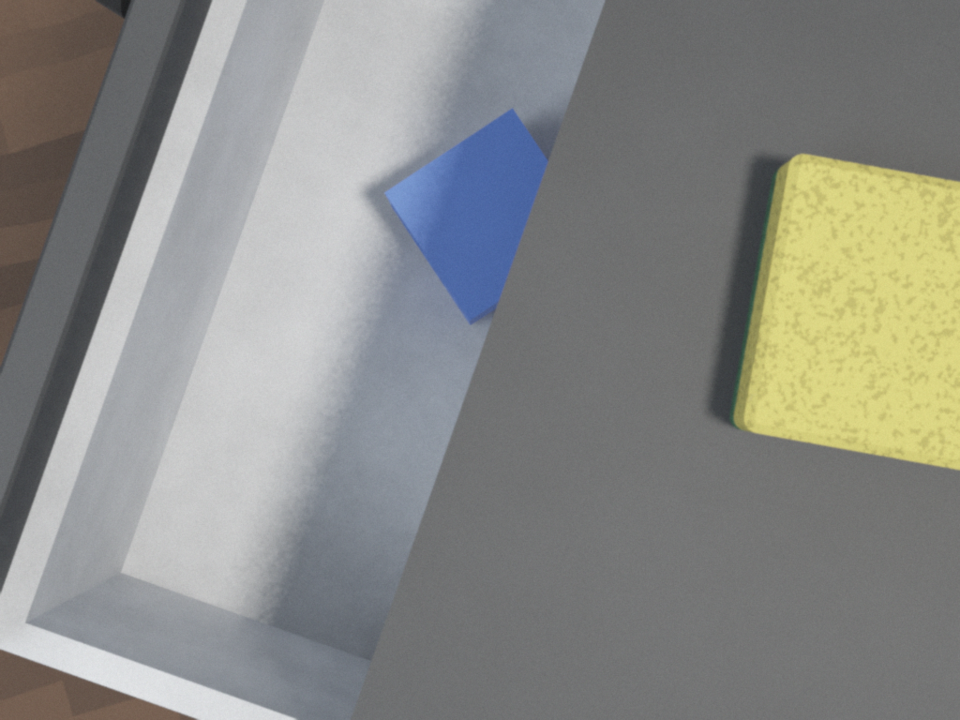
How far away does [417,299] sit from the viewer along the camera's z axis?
57.3cm

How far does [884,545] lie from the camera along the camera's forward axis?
16.05 inches

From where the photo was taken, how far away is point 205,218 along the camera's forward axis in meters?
0.50

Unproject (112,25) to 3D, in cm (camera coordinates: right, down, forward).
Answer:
(-30.6, -27.8, 151.8)

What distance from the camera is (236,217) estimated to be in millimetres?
553

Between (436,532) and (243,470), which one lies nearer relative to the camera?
(436,532)

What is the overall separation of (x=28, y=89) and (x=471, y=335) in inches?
40.86

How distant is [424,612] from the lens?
1.337 ft

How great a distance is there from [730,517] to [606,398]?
0.126ft

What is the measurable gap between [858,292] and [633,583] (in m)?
0.08

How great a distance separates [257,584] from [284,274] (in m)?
0.10

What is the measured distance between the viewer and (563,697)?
1.336 ft

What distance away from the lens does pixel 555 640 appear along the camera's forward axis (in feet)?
1.34

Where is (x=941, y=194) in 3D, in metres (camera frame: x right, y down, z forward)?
(0.097, -0.035, 0.383)

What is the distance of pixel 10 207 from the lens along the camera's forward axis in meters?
1.52

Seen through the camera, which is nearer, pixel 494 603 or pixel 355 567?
pixel 494 603

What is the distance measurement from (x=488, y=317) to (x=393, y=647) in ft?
0.60

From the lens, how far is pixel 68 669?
1.478 feet

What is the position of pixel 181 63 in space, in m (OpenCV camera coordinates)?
(-0.073, -0.072, 0.443)

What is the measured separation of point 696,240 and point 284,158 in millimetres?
201

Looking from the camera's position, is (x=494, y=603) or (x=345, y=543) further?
(x=345, y=543)
